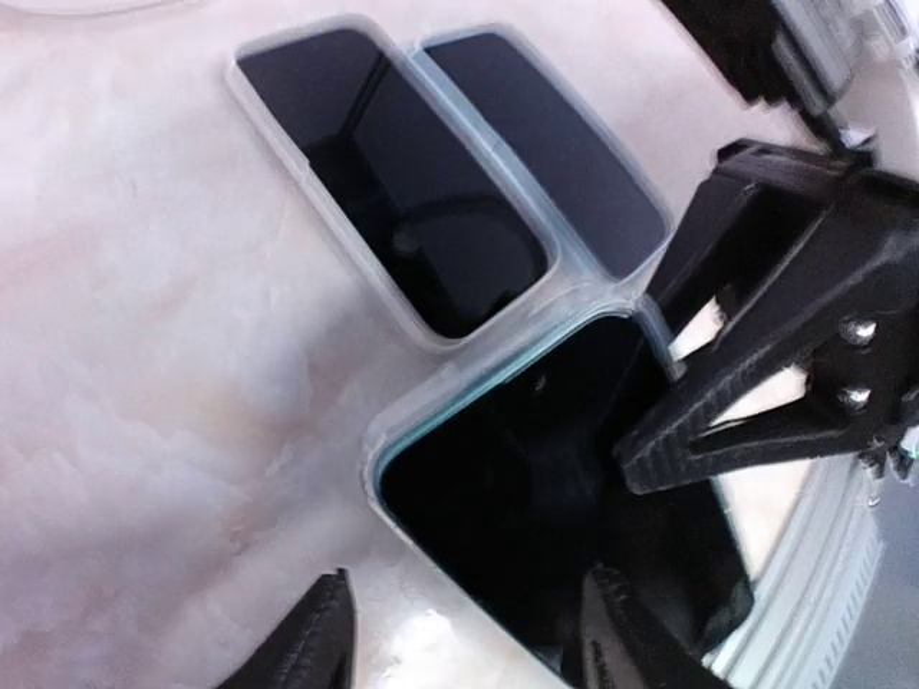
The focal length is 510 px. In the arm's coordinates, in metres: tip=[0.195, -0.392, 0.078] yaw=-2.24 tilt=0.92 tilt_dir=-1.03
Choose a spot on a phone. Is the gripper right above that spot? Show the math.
Phone: pixel (454, 244)
Where the gripper would land: (382, 576)
Offset right in the image ≈ 0.021 m
Offset up in the image ≈ 0.116 m
Image right, in the arm's axes = (cos(yaw), sin(yaw)) = (cos(-2.24), sin(-2.24)) = (-0.620, -0.784)
Image up, in the arm's axes = (-sin(yaw), cos(yaw)) = (0.784, -0.620)
Move = offset right · image right + offset up · image up = 0.021 · (-0.620, -0.784) + 0.116 · (0.784, -0.620) = (0.078, -0.088) m
Target = tip + move = (0.195, -0.392) + (0.078, -0.088) = (0.273, -0.480) m
Length of the move = √(0.078² + (-0.088)²) = 0.118 m
Lined up (within 0.02 m)? 0.118 ≥ 0.02, so no
